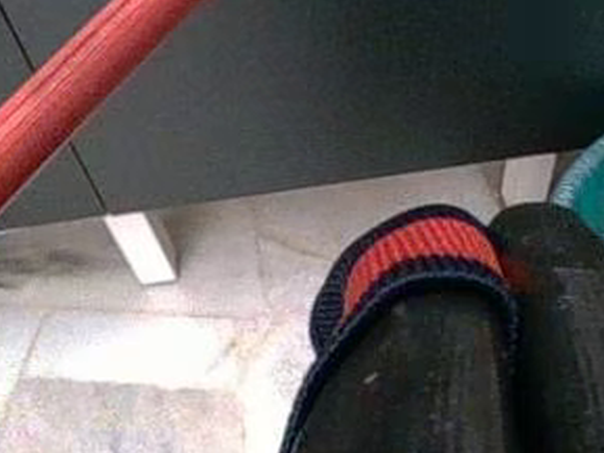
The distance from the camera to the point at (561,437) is 59 mm.
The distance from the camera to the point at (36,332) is 864 mm.
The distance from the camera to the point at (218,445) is 773 mm.
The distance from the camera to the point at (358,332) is 69 mm.
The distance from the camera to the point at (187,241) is 903 mm.
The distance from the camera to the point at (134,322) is 856 mm.
